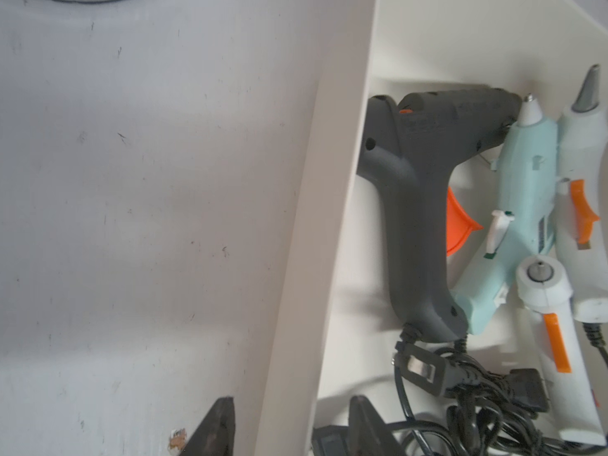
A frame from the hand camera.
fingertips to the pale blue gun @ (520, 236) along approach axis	99 mm.
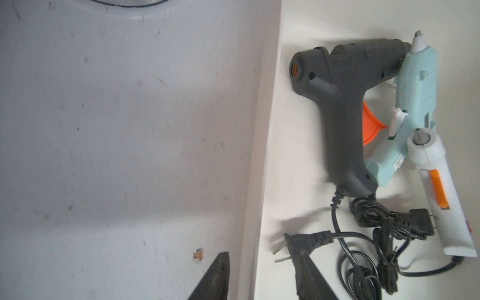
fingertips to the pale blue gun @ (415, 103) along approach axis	95 mm.
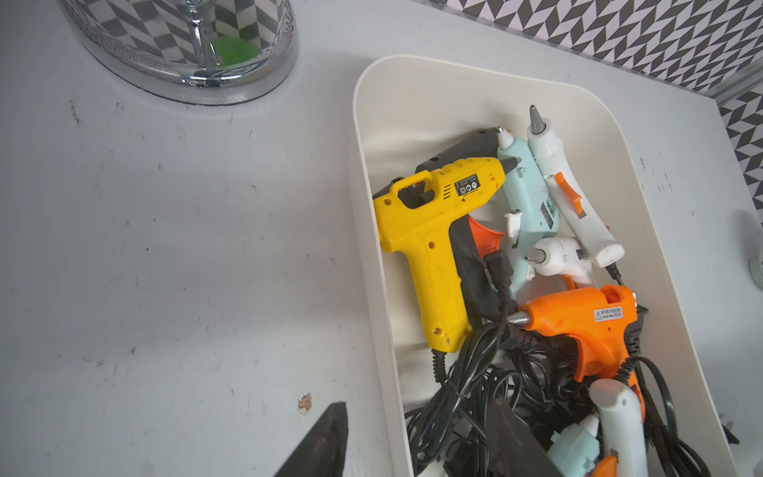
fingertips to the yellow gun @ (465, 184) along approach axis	135 mm.
